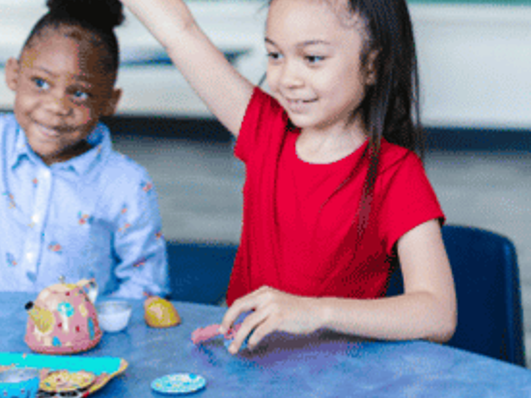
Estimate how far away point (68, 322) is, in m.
0.944
